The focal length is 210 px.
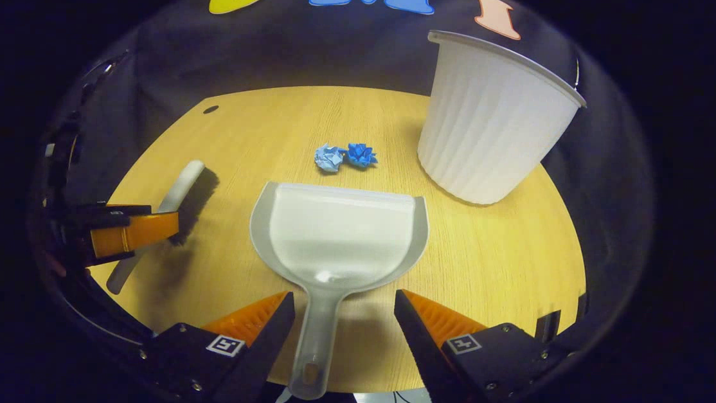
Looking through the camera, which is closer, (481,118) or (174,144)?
(481,118)

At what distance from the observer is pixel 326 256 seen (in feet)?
0.66

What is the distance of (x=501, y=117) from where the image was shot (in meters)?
0.14

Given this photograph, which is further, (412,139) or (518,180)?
(412,139)

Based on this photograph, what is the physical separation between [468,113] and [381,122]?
225mm

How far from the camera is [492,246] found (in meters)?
0.23

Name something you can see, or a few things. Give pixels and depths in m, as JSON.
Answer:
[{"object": "dustpan", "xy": [338, 232], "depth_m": 0.220}, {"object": "wooden worktop", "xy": [497, 274], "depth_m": 0.205}]

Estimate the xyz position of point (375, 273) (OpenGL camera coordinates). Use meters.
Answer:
(0.019, -0.079, -0.196)

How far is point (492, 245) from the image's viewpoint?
23.1cm

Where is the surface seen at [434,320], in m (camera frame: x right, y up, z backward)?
(0.045, -0.073, -0.095)

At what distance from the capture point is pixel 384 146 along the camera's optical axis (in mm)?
327

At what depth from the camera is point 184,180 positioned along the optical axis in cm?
18.1

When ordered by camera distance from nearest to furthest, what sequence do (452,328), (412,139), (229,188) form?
1. (452,328)
2. (229,188)
3. (412,139)

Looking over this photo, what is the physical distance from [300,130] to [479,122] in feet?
0.92

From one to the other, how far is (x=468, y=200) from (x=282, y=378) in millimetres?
320

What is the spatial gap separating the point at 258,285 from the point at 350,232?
0.12m

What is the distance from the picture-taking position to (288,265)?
19.1cm

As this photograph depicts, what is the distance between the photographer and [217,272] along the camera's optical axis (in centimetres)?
17.6
